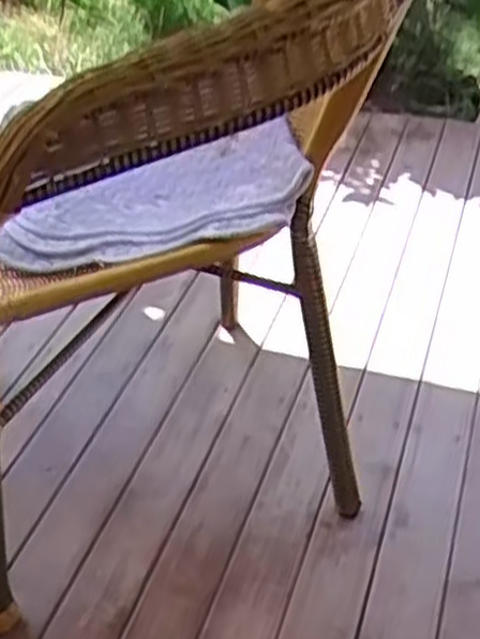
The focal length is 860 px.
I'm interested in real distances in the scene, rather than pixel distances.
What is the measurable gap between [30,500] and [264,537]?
296 millimetres

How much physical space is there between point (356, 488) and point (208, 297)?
44.4 centimetres

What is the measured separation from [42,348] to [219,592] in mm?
496

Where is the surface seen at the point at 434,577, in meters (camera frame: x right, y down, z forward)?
(0.225, 0.301, 1.010)

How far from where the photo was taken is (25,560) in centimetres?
96.8

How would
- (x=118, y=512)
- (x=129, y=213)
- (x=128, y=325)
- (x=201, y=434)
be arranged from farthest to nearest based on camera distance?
1. (x=128, y=325)
2. (x=201, y=434)
3. (x=118, y=512)
4. (x=129, y=213)

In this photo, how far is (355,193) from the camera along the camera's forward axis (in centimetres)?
183.0

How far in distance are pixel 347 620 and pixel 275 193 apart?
0.475 meters

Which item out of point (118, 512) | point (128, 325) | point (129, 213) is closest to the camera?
point (129, 213)

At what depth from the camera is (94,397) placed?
4.169 ft

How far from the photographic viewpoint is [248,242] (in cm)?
89.2

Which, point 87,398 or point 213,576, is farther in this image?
point 87,398

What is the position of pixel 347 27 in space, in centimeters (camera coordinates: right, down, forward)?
(8.8, -24.2, 72.9)

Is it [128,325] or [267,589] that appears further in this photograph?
[128,325]

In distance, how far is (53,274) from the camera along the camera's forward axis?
2.851ft

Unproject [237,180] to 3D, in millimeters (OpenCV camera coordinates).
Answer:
(-4, -155, 967)

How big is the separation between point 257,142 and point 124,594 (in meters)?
0.543

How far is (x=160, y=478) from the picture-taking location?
113.3 cm

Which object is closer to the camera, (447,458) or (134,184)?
(134,184)

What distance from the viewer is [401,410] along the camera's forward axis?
47.77 inches

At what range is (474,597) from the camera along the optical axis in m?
0.987

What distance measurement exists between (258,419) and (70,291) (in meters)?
0.508

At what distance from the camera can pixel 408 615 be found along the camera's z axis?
3.153 feet
